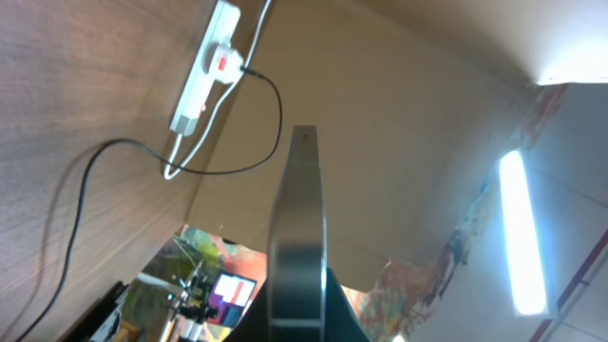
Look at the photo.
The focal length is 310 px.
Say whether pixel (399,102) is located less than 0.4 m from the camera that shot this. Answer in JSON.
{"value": false}
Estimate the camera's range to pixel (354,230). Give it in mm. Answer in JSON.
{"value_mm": 951}
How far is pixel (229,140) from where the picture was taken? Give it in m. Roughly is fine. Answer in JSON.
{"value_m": 0.85}
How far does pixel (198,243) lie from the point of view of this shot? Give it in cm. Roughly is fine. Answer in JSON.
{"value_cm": 208}
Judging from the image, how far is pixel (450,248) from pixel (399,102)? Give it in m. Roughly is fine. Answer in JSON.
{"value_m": 2.58}
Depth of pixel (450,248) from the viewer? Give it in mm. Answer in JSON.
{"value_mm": 2966}
